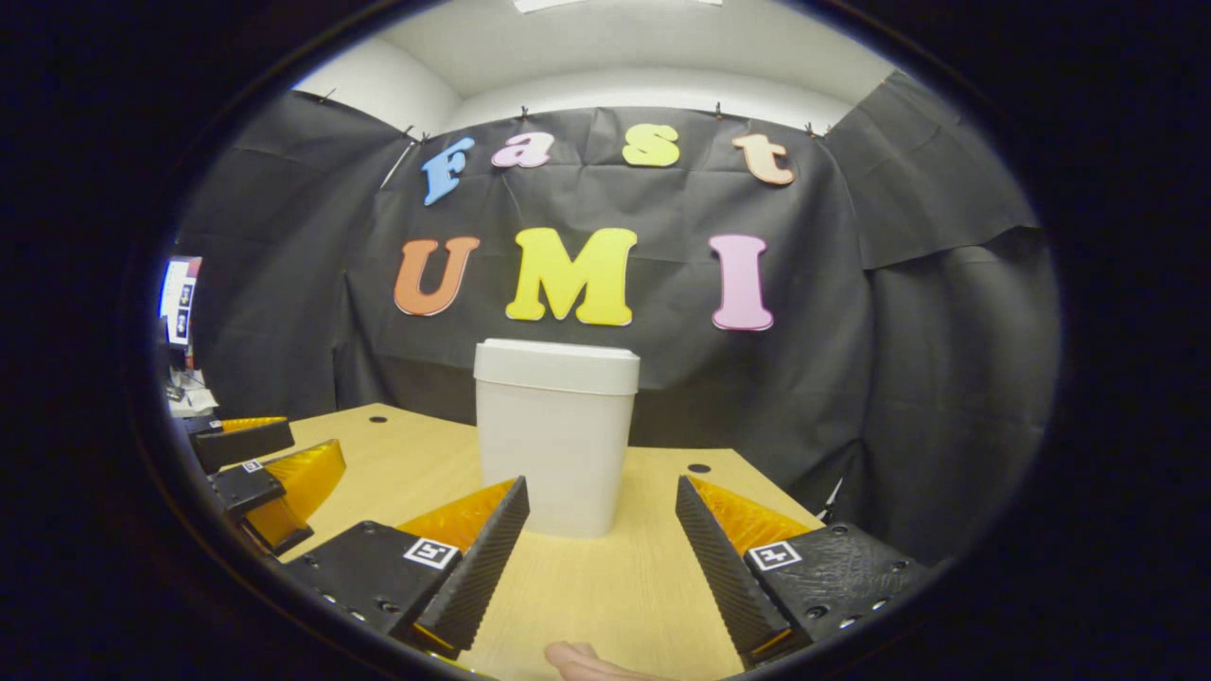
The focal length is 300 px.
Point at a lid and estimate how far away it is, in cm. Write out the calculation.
Location: (594, 370)
Edge pixels: (475, 359), (637, 373)
Size in pixels = √((637 - 475)² + (373 - 359)²) = 163 px
Physical size ≈ 19.4 cm
Distance = focal length × physical size / size in pixels = 300 × 19.4 / 163 = 35.7 cm
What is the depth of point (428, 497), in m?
0.38
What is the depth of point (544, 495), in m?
0.35
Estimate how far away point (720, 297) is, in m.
0.74
